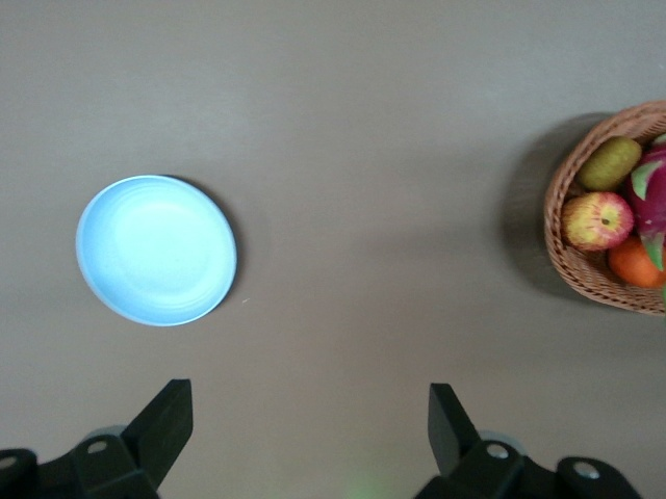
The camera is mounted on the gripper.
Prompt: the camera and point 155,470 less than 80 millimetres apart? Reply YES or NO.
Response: NO

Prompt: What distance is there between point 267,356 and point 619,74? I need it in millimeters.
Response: 582 millimetres

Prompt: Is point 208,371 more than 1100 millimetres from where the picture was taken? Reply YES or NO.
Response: NO

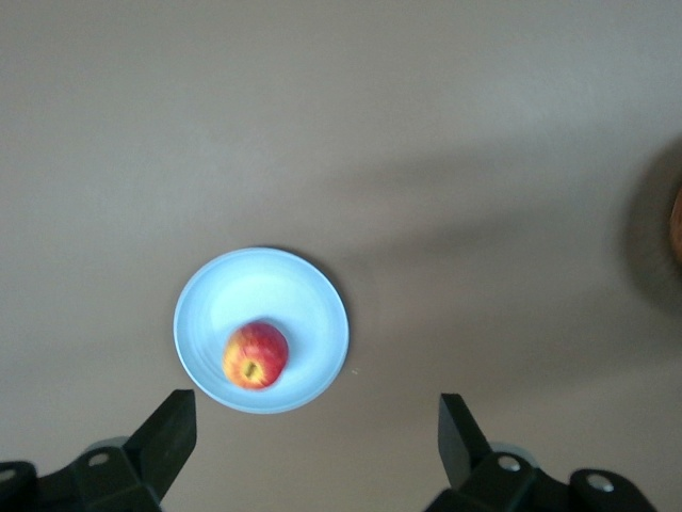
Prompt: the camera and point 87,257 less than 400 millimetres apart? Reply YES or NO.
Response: NO

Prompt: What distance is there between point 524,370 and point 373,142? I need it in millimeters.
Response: 343 millimetres

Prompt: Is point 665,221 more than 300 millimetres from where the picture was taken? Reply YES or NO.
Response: YES

